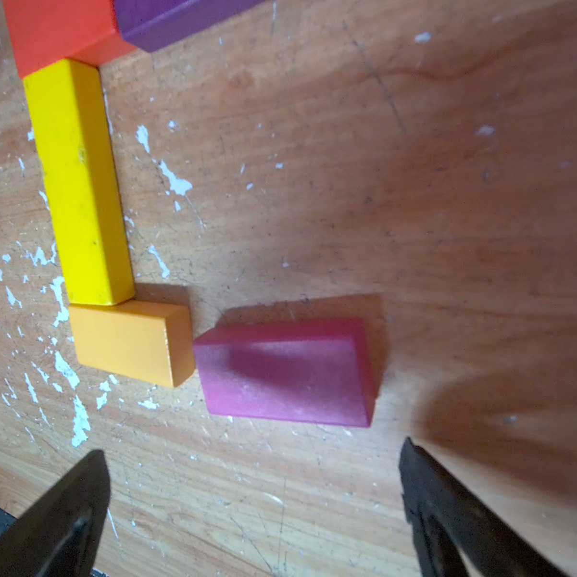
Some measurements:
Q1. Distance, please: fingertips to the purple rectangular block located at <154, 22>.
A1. ~130 millimetres

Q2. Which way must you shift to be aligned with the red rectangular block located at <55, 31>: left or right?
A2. Left

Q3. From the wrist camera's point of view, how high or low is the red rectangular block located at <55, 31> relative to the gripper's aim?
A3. 112 millimetres up

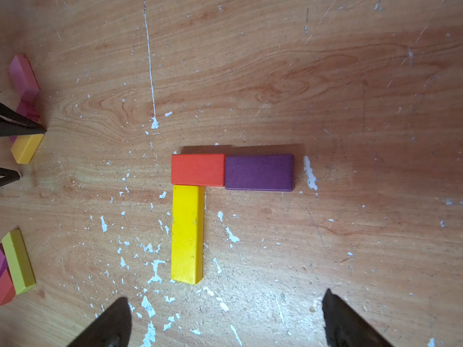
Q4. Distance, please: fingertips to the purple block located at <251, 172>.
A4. ~113 millimetres

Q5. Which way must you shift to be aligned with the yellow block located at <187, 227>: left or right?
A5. Left

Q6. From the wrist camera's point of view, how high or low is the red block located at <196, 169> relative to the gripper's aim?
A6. 6 millimetres up

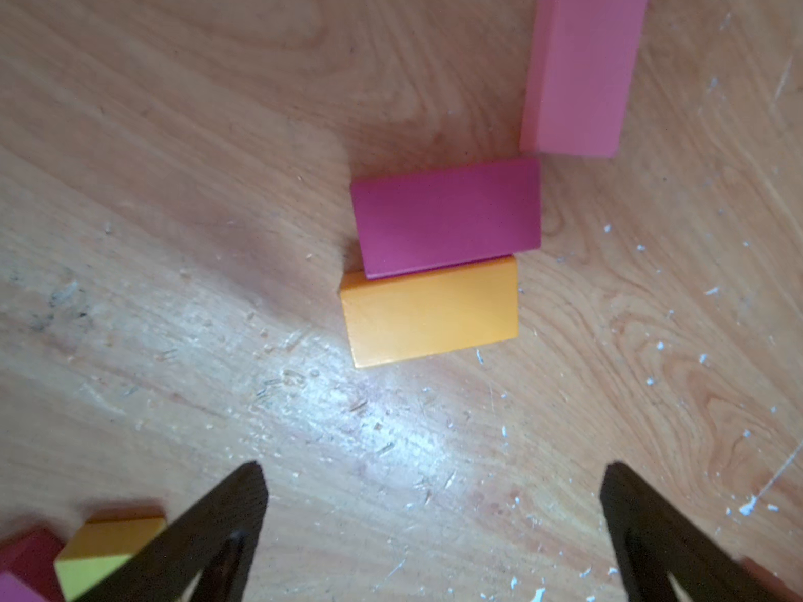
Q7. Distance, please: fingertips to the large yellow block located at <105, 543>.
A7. ~132 millimetres

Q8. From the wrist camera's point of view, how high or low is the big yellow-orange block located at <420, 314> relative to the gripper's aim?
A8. 27 millimetres up

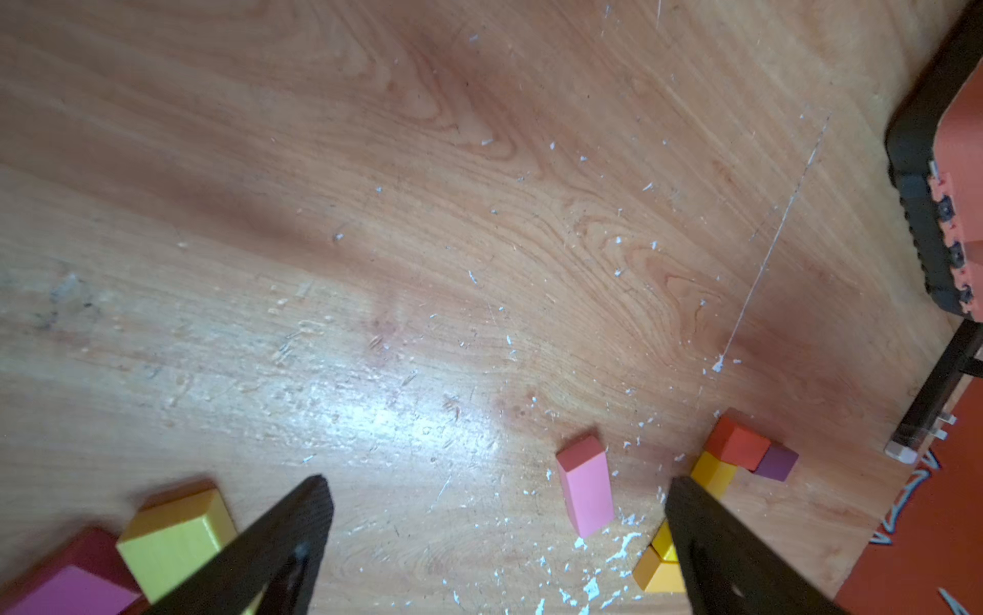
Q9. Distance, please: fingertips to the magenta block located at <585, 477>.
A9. ~142 millimetres

